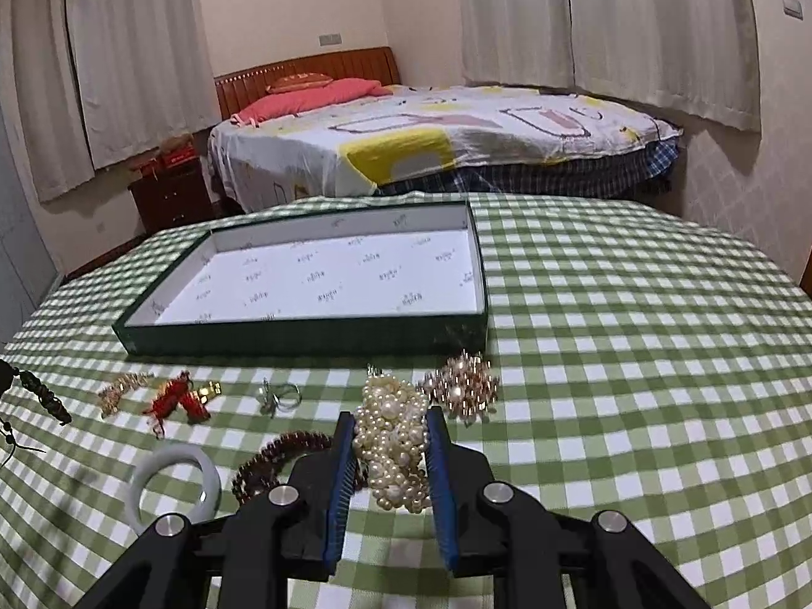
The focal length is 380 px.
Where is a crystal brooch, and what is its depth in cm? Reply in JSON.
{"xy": [461, 386], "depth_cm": 21.8}
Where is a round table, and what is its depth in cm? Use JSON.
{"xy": [646, 401], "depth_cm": 19.4}
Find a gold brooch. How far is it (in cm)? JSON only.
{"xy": [118, 388], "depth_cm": 26.8}
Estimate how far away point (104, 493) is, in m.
0.187
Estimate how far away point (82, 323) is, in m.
0.386
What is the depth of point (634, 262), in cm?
32.4
